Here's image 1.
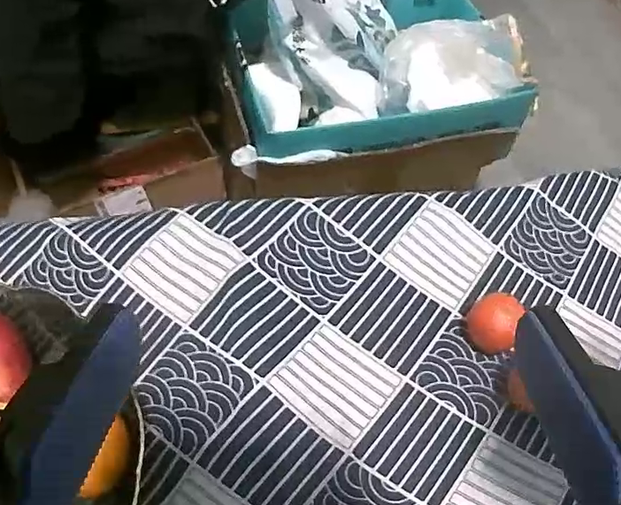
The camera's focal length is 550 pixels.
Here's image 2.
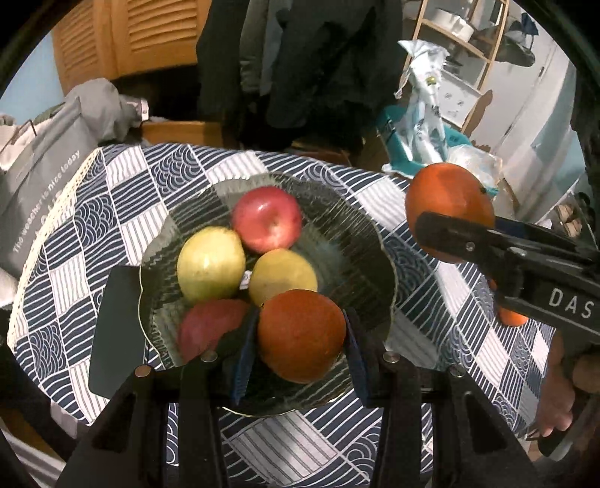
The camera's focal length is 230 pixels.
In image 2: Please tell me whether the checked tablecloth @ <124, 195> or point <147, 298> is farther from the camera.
the checked tablecloth @ <124, 195>
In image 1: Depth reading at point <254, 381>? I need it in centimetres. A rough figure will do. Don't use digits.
thirty-five centimetres
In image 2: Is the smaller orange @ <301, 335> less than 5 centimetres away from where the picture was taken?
nope
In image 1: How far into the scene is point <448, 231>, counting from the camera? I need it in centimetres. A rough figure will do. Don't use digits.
forty-five centimetres
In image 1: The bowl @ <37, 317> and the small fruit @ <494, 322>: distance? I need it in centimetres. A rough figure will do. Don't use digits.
thirty-four centimetres
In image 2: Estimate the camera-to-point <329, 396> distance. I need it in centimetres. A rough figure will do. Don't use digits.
fifteen centimetres
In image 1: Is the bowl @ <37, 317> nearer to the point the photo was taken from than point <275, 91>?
yep
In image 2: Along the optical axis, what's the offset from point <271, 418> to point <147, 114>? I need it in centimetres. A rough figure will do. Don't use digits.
forty centimetres
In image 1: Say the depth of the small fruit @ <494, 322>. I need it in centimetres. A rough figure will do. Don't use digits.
thirty-eight centimetres
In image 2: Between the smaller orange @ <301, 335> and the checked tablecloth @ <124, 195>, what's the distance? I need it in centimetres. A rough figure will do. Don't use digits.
thirty-three centimetres
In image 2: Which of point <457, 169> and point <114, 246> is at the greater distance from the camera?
point <114, 246>
